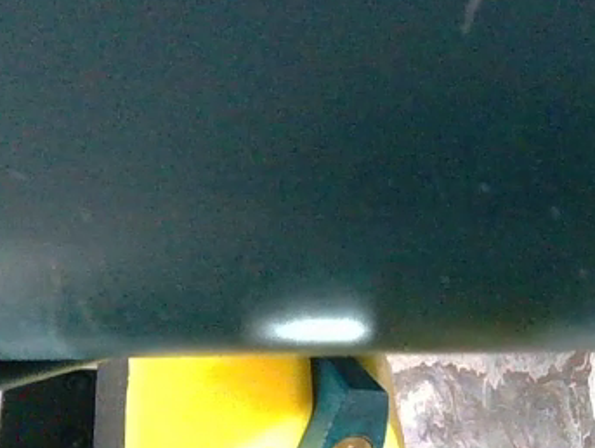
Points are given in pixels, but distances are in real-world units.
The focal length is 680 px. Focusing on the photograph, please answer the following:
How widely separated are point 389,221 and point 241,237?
0.012m

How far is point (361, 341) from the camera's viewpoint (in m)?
0.060

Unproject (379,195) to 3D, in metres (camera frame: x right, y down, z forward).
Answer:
(0.006, -0.002, 0.053)

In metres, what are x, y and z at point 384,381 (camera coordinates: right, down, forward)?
(0.015, 0.027, 0.113)

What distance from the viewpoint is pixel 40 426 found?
0.166 metres

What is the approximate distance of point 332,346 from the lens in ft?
0.204

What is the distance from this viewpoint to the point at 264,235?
0.055 m

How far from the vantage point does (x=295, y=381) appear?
0.365 feet

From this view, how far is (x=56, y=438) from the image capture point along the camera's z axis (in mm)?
165

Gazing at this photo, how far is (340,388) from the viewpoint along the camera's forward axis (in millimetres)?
105

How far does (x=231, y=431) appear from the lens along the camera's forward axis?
112 millimetres

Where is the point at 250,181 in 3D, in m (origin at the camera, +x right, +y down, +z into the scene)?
(-0.004, -0.003, 0.054)

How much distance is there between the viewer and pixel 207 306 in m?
0.057
